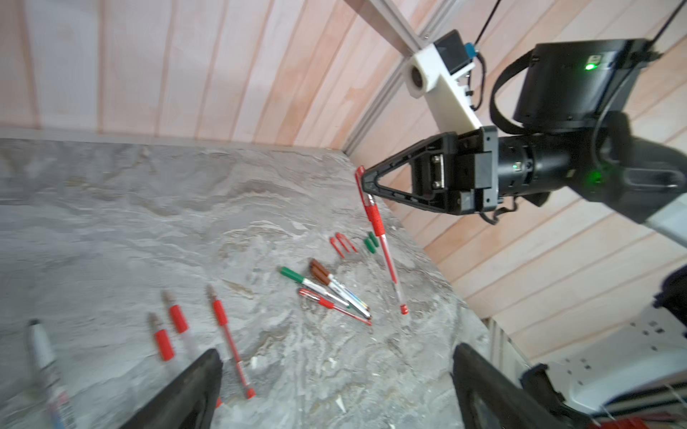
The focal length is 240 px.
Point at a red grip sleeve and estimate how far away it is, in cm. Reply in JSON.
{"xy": [218, 307], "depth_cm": 30.6}
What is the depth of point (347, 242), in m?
0.562
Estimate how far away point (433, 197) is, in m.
0.218
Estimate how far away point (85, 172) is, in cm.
32.1
